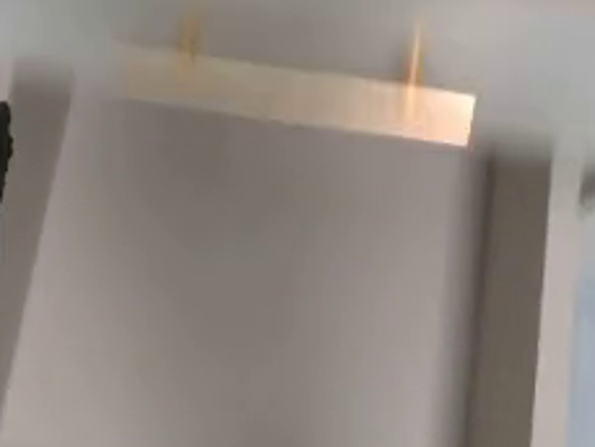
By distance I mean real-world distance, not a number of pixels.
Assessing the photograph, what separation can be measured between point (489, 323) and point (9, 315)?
332mm

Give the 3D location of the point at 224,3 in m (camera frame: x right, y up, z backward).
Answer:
(-0.032, 0.096, -0.362)

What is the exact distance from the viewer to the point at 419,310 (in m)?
0.64

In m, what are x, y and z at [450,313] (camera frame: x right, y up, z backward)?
(0.112, -0.064, -0.639)

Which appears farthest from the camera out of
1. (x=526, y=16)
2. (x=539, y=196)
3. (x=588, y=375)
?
(x=588, y=375)

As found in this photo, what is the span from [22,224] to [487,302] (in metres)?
0.33

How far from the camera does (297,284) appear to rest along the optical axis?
63.1 cm

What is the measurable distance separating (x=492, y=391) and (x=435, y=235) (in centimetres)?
12.3

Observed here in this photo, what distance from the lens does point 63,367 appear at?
606mm

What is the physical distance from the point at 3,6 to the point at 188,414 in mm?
330

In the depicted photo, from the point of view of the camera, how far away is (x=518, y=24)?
35.8 centimetres

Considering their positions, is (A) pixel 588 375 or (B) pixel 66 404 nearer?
(B) pixel 66 404

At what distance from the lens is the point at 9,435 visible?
59.4 centimetres

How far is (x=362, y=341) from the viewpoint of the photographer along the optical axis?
2.062 feet

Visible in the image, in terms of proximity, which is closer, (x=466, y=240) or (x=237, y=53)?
(x=237, y=53)

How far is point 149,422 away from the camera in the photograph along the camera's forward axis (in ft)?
1.99

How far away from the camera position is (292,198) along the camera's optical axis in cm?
64.2

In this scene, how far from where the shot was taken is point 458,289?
25.34 inches

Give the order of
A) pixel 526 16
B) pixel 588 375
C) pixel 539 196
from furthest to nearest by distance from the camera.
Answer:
1. pixel 588 375
2. pixel 539 196
3. pixel 526 16

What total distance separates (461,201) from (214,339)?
21.2cm

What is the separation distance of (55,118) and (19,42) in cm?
17.0

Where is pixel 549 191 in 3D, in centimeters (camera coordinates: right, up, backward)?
(15.5, 2.1, -53.1)

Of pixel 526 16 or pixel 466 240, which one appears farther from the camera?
pixel 466 240
